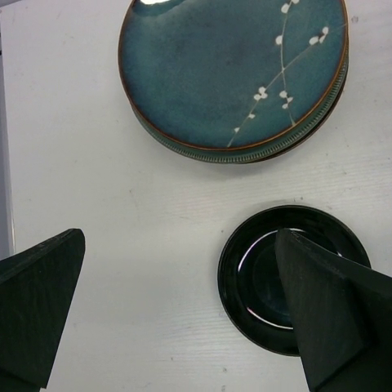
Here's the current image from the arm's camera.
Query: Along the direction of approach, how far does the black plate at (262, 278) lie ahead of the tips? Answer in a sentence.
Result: The black plate at (262, 278) is 7.0 cm ahead.
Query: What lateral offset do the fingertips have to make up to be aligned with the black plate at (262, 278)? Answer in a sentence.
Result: I'd say 8.3 cm to the right.
